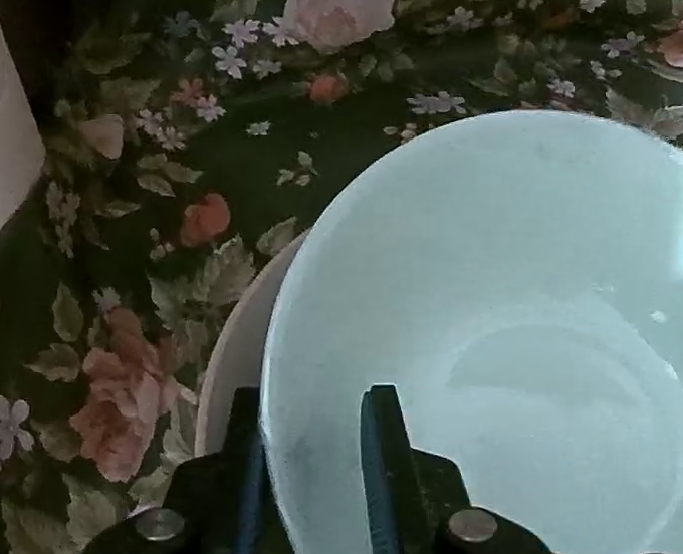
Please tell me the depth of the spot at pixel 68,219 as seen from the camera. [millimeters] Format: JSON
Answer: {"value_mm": 182}
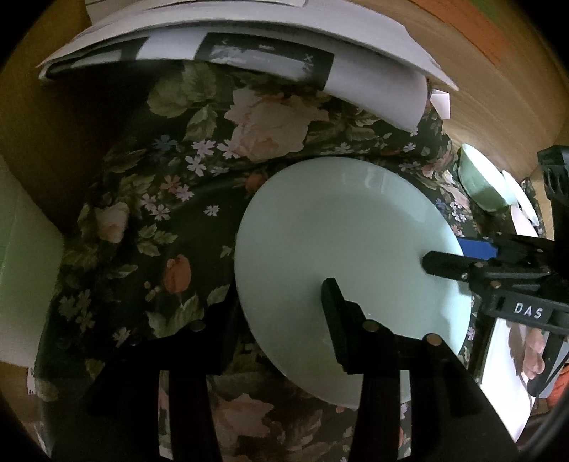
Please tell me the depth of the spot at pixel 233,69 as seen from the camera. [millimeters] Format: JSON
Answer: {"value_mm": 88}
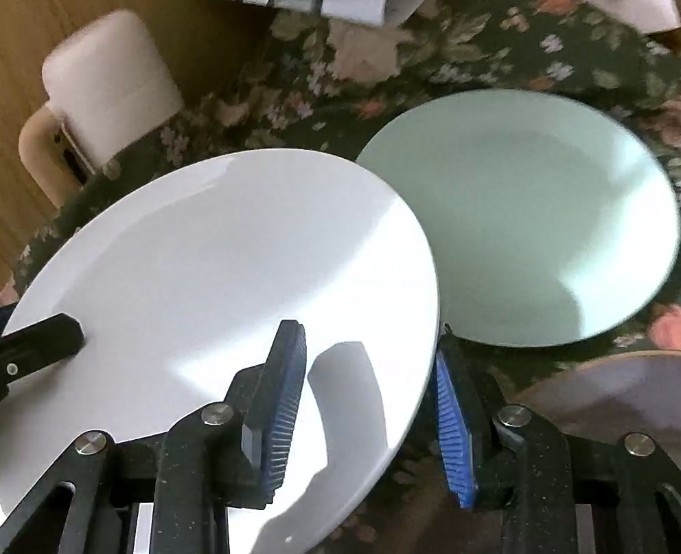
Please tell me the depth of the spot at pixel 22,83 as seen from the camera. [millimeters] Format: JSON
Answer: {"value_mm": 218}
